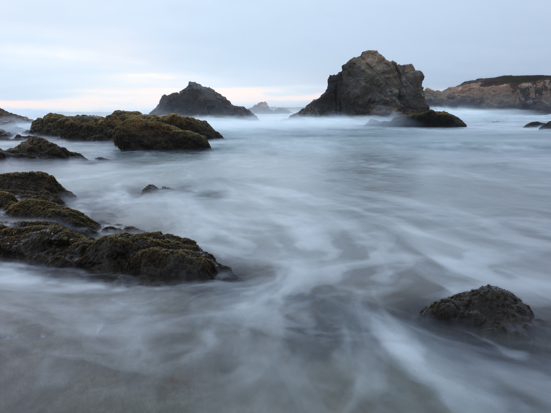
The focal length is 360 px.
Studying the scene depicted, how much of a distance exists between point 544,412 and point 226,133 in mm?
21977

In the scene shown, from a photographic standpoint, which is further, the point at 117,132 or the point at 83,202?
the point at 117,132

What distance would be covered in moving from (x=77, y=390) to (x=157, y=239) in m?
1.57

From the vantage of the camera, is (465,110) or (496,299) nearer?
(496,299)

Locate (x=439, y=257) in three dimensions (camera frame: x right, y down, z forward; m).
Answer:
(1.72, 0.54, 3.90)

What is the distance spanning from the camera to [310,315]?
2713 mm

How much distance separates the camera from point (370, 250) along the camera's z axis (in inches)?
162

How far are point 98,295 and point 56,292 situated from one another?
33 cm

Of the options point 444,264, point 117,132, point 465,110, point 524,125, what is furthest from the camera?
point 465,110

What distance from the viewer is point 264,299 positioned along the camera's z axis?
9.73 ft

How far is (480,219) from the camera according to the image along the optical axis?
206 inches

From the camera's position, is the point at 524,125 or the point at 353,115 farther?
the point at 353,115

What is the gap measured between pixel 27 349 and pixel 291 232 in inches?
126

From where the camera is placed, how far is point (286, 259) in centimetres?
386

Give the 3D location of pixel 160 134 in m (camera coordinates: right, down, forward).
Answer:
(-3.93, -2.45, 12.32)

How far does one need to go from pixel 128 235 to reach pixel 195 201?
3019 mm

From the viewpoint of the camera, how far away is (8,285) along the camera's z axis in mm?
2751

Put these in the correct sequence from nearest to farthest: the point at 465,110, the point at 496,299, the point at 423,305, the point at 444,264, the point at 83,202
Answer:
the point at 496,299 → the point at 423,305 → the point at 444,264 → the point at 83,202 → the point at 465,110

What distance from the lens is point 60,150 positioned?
10.1m

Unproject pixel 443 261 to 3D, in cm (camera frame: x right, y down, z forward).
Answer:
(172, 57, 378)

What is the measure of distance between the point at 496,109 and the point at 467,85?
44.8 ft

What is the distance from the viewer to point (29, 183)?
5.05 metres

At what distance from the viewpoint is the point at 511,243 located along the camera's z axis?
4.28 metres
